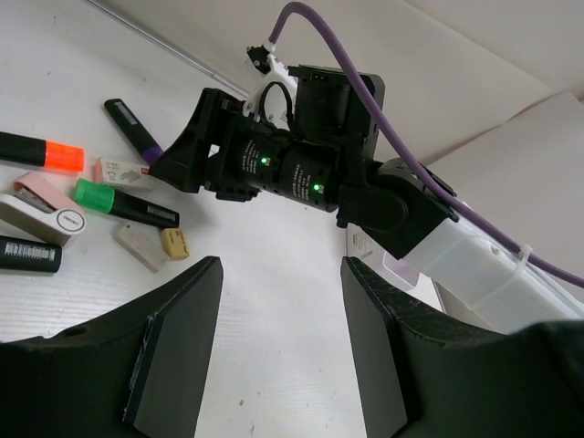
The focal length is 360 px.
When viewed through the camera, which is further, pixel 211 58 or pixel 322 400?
pixel 211 58

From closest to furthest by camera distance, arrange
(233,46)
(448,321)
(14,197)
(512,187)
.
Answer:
1. (448,321)
2. (14,197)
3. (233,46)
4. (512,187)

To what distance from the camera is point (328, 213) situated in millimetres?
645

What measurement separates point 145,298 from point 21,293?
24.3 centimetres

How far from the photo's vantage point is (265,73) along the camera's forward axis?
349 mm

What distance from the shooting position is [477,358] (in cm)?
4.5

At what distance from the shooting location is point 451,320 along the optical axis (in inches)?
3.17

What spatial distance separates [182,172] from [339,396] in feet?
1.097

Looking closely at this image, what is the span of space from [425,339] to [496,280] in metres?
0.251

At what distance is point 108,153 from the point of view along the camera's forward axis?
38.2 cm

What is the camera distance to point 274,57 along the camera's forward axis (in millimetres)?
345

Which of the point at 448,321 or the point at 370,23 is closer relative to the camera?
the point at 448,321

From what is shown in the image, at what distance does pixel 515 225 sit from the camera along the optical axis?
2.566 feet

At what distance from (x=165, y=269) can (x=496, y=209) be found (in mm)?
753

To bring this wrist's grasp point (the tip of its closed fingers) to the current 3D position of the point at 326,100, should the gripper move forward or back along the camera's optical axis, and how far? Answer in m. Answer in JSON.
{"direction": "forward", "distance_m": 0.127}

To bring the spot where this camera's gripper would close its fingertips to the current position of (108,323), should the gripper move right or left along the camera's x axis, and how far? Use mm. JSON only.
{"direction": "left", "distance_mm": 36}

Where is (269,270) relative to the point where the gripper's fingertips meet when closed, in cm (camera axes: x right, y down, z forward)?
(-2.7, 4.5, 32.3)

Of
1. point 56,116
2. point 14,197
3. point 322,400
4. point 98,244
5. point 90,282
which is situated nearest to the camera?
point 14,197

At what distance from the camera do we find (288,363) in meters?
0.421

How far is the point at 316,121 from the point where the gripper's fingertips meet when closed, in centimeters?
16.9

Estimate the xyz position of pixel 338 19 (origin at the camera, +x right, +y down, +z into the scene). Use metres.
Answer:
(0.071, -0.329, 0.569)

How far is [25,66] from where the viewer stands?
36.2cm

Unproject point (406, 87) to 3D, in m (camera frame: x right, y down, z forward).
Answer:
(0.224, -0.275, 0.712)

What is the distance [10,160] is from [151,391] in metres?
0.324

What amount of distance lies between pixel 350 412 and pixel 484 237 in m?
0.303

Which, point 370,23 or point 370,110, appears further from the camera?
point 370,23

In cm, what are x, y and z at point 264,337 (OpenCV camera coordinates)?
(-3.5, 13.1, 41.4)
